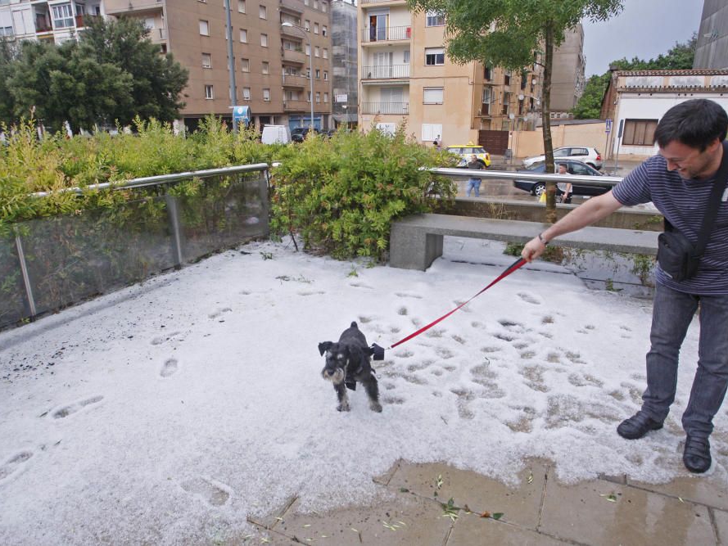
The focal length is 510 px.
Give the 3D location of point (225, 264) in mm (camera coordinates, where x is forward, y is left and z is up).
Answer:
(6045, 1646, 97)

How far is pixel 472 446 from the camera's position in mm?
2840

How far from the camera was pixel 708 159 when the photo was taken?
225 centimetres

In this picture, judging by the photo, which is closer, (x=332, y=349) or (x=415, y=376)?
(x=332, y=349)

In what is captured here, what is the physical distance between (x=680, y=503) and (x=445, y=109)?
3745cm

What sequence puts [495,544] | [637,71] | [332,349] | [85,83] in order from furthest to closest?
[637,71] > [85,83] > [332,349] > [495,544]

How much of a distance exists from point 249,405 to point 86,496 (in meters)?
1.00

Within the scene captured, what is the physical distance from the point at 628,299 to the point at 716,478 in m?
2.63

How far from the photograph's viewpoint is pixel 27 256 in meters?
4.17

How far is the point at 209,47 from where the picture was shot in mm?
43170

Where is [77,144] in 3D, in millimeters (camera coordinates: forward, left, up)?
(5471, 3080, 1382)

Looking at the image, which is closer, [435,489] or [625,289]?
[435,489]

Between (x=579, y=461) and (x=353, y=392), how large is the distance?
1.43 metres

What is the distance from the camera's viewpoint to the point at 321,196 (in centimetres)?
603

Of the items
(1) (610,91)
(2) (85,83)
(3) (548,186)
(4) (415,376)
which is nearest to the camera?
(4) (415,376)

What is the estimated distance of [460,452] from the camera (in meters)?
2.80

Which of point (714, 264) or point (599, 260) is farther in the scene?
point (599, 260)

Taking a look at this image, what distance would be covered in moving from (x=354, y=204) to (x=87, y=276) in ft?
9.49

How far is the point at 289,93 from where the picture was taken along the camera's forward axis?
55.2 meters

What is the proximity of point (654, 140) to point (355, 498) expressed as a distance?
2216 millimetres

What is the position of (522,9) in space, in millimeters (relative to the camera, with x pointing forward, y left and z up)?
(5966, -1862, 3106)

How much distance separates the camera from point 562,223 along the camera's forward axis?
2.77 metres

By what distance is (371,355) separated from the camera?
3.21m
